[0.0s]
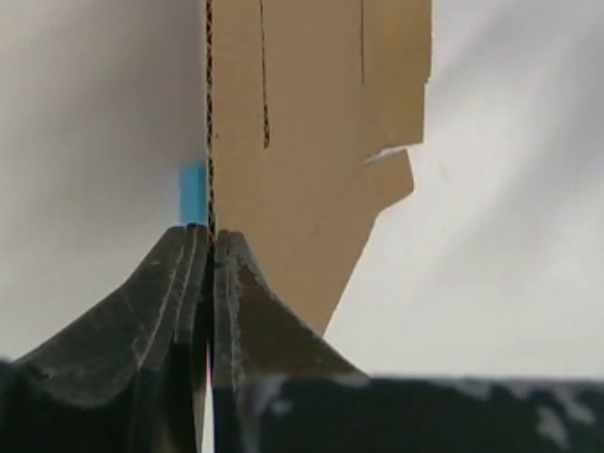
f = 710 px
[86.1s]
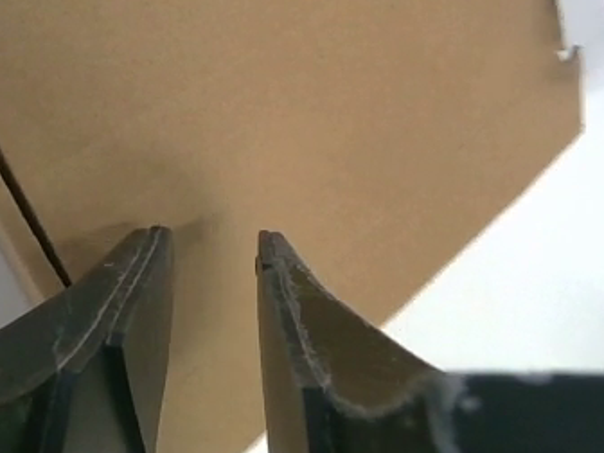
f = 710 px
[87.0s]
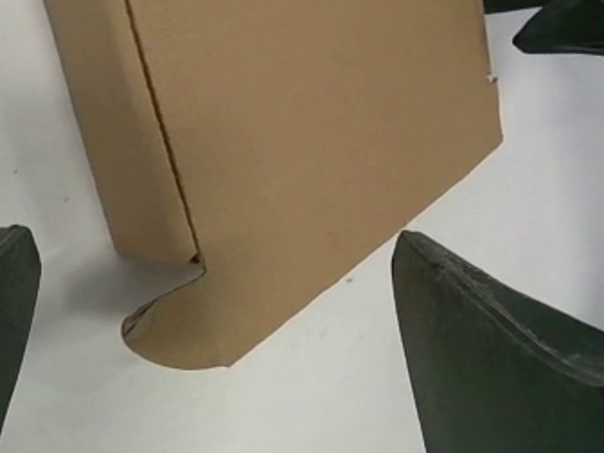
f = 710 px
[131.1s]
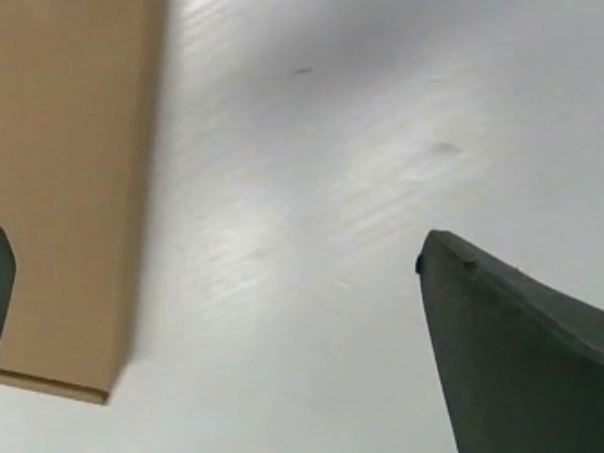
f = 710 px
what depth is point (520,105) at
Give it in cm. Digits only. 25.8
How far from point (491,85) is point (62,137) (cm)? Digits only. 15.5
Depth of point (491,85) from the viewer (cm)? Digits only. 25.5
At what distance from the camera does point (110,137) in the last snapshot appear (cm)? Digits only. 24.4
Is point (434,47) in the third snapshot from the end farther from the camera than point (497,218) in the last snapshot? No.
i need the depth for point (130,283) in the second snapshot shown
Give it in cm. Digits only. 11.0
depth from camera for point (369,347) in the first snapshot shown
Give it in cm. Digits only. 40.0
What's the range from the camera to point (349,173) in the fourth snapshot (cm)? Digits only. 27.3
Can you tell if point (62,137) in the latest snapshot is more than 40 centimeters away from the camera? No.
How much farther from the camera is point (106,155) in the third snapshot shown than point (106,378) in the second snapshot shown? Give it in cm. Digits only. 10.3
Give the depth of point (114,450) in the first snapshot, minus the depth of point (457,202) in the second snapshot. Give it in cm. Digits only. -18.0
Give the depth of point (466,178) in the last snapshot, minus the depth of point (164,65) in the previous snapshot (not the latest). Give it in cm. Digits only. 9.2
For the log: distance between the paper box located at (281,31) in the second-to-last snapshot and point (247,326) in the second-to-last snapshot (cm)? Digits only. 8.9
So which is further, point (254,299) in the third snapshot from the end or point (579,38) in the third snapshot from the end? point (579,38) in the third snapshot from the end
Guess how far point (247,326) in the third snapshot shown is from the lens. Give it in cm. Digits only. 20.8
